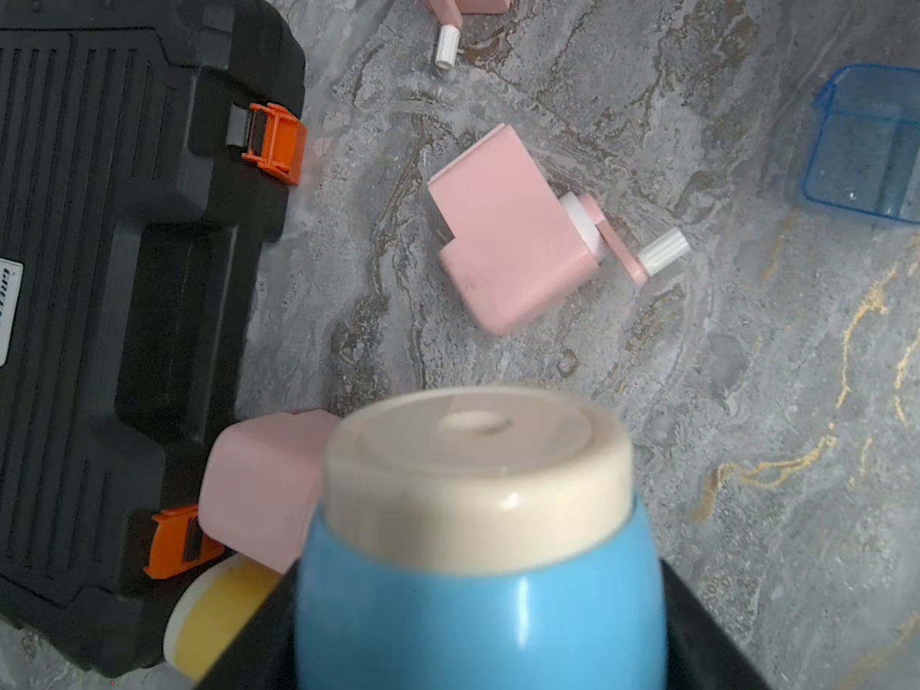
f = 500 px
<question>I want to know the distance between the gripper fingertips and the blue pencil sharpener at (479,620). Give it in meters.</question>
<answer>0.040 m</answer>
